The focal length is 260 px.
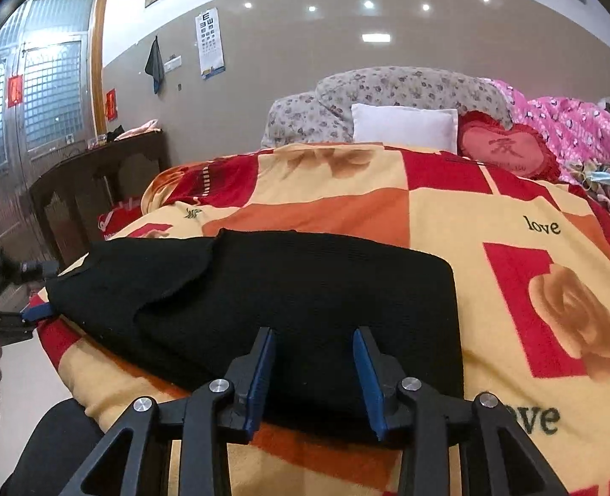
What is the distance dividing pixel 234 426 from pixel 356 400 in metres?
0.054

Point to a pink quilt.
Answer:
(583, 130)

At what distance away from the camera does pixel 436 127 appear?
78.3cm

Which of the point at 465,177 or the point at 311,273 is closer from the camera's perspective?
the point at 311,273

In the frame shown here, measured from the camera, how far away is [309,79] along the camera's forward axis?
1.195 meters

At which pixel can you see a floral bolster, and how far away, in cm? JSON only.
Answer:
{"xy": [393, 88], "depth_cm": 87.9}

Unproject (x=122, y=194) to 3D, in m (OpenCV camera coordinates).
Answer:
(-1.594, -0.502, 1.853)

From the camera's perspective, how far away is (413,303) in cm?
13.0

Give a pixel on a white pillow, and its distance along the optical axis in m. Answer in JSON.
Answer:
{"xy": [405, 128], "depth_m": 0.808}

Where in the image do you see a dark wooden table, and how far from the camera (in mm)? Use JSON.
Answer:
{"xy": [96, 181], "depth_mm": 1678}

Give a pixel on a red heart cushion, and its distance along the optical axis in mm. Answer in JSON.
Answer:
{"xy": [503, 149], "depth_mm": 671}

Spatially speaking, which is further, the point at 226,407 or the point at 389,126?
the point at 389,126

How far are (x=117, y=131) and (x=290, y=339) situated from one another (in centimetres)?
240.1

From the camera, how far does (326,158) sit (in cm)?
41.0

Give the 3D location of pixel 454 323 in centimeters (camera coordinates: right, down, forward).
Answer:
(8.0, 3.9, 11.8)

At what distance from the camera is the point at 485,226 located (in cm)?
23.8

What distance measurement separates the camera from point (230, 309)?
143 millimetres

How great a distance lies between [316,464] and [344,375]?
43 mm

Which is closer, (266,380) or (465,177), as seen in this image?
(266,380)

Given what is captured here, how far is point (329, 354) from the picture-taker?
11.3 centimetres

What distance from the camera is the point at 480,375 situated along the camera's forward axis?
0.353ft

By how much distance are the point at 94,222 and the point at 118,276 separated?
162.9 cm
